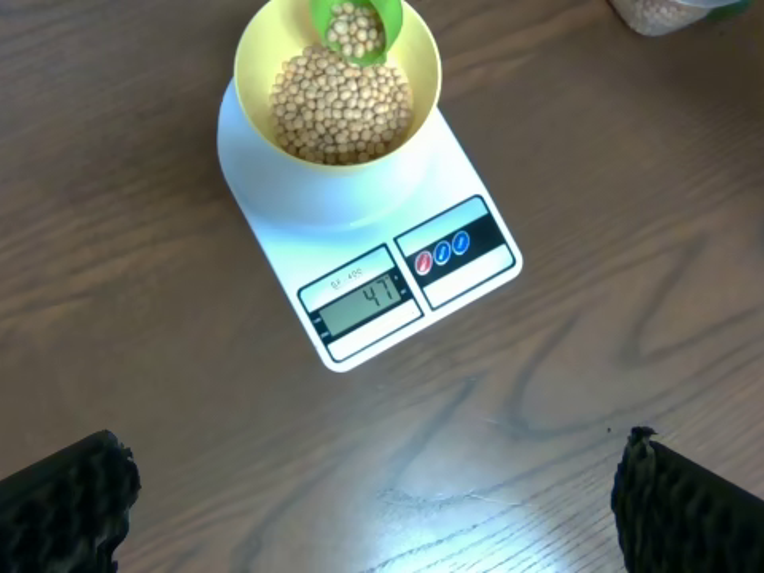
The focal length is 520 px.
**Question:** Is the display left or right of the gripper, and by how much in cm? Positive means right.
**Answer:** -0.6

**Question:** Gripper aimed at the white scale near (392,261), within 3 centimeters? Return a boolean.
**Answer:** False

**Question:** how far left or right do the fingers have to go to be in line with the yellow bowl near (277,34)
In cm, please. Count right as positive.
**Answer:** -6.3

**Question:** In the camera's picture, would you move the gripper up or down to point at the yellow bowl?
**Answer:** up

**Question:** Along the gripper's axis, how far is the yellow bowl ahead of the jaws in cm?
**Answer:** 28.4

